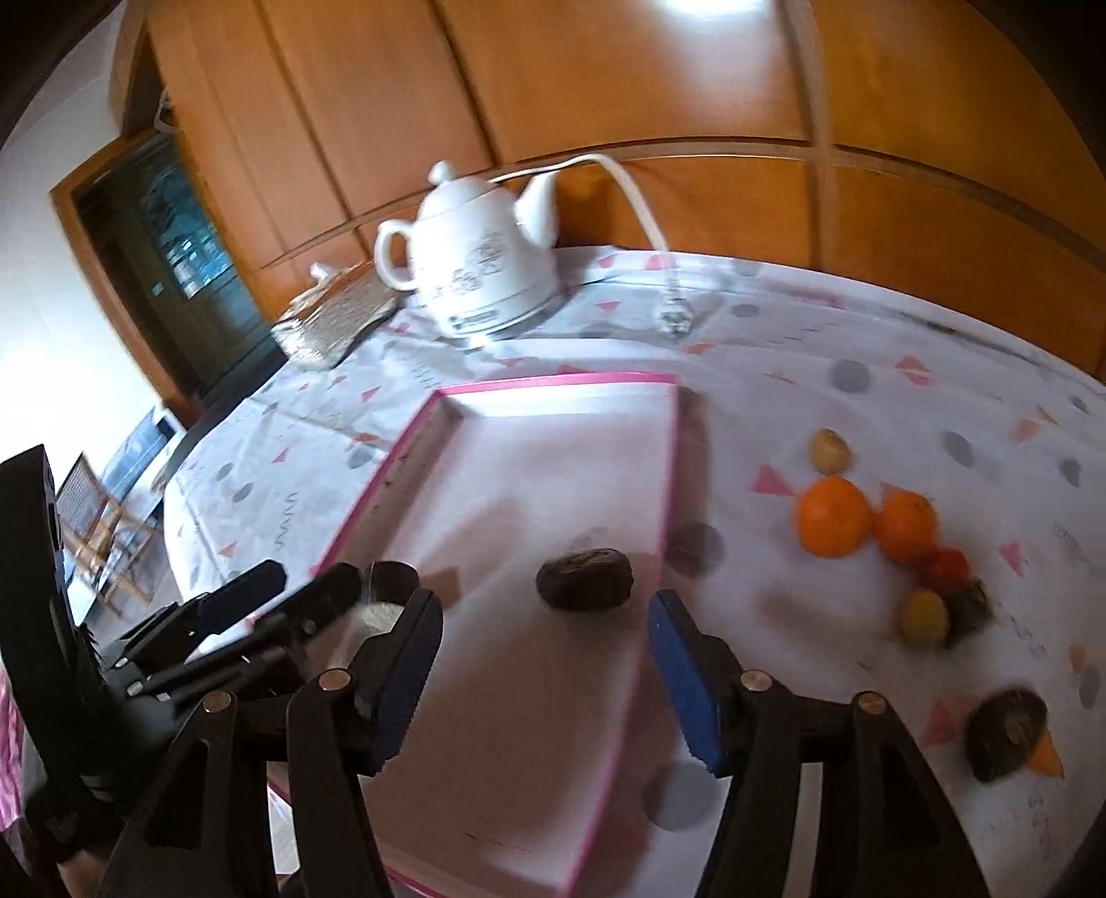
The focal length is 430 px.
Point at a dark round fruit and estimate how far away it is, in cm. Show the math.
Pixel: (584, 579)
Edge pixels: (537, 591), (632, 574)
Apparent size = √((632 - 537)² + (591 - 574)²) = 97 px
Real size ≈ 4.4 cm
Depth = focal length · real size / apparent size = 430 · 4.4 / 97 = 19.5 cm
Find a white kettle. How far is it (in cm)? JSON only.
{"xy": [476, 266], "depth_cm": 36.2}
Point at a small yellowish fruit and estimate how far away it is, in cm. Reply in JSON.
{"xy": [829, 450], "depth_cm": 20.2}
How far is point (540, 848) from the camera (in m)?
0.13
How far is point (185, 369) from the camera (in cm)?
275.0
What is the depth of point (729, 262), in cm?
34.8
